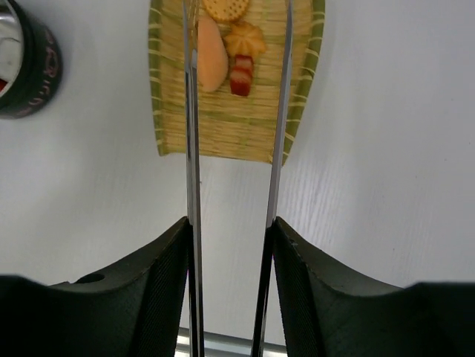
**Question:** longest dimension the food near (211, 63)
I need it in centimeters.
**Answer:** approximately 7.4 cm

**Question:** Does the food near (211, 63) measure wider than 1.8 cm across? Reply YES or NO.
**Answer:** YES

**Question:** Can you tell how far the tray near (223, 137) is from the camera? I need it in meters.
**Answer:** approximately 0.296 m

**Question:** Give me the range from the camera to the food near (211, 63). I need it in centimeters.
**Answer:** approximately 29.2 cm

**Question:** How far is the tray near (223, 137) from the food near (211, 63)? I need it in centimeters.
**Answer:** approximately 7.5 cm

